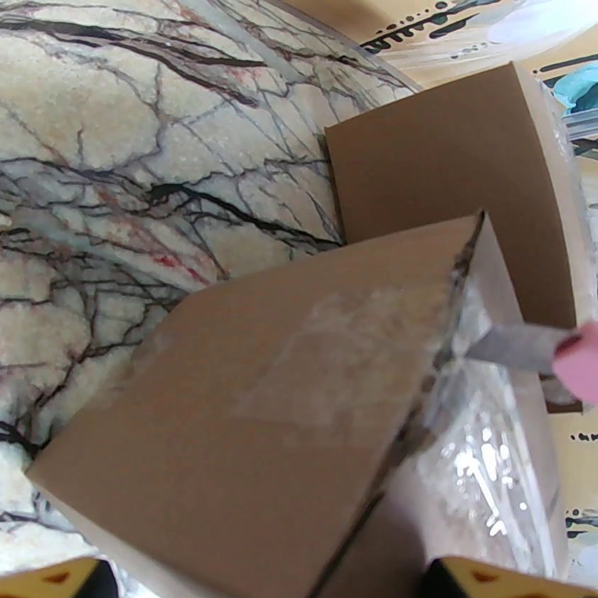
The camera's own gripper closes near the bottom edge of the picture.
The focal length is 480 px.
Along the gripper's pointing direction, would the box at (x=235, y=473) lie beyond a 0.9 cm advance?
yes
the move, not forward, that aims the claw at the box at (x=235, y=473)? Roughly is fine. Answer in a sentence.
Aligning the claw with the box at (x=235, y=473) in the tool frame takes 0 cm left and 1 cm up.
